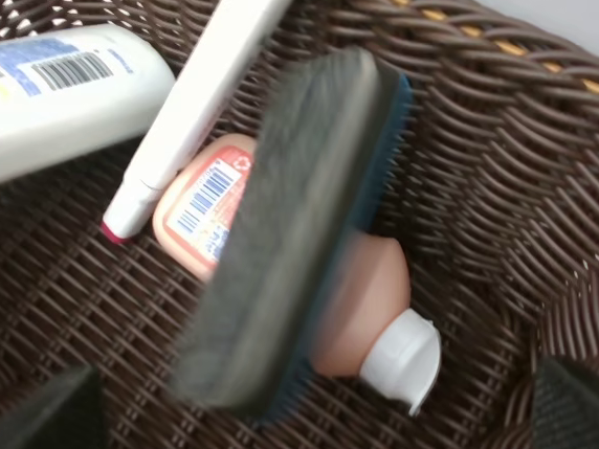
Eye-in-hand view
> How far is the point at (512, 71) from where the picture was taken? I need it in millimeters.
217 mm.
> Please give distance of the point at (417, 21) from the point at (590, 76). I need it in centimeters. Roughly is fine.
6 cm.
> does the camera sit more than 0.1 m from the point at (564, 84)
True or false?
True.
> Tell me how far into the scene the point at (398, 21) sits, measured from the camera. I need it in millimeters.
224 mm.
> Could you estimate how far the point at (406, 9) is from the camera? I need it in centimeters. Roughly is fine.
22 cm.
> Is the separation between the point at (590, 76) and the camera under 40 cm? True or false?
True.
